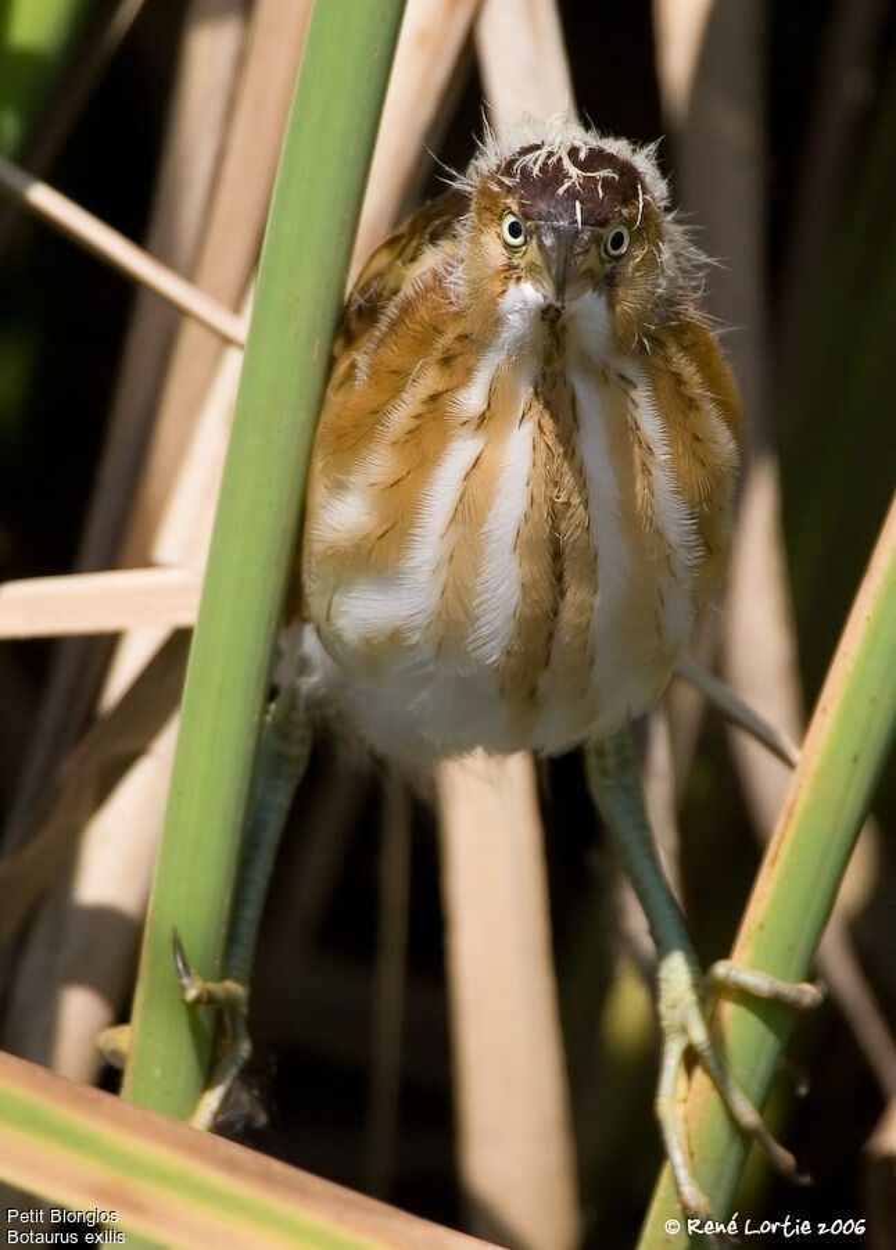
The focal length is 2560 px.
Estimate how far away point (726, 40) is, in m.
0.530
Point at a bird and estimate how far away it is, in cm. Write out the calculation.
Position in the image: (529, 507)
Opposite edges: (487, 132), (687, 1206)
Size in the image = sqrt((687 - 487)**2 + (1206 - 132)**2) = 1092 px
Actual size ~ 19.0 cm
Depth = focal length * actual size / size in the image = 2560 * 19.0 / 1092 = 44.5 cm
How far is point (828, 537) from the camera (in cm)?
58.1
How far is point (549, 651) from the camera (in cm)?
45.3
